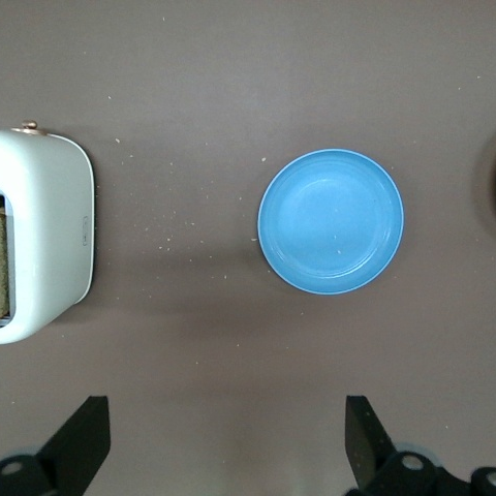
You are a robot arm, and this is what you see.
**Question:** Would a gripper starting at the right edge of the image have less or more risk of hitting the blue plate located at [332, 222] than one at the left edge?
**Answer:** more

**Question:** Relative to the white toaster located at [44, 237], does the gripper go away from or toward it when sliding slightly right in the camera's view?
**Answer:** away from

